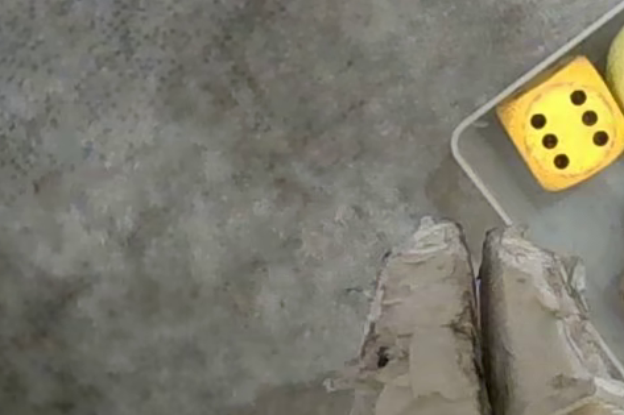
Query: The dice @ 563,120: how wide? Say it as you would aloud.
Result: Forty-eight millimetres.
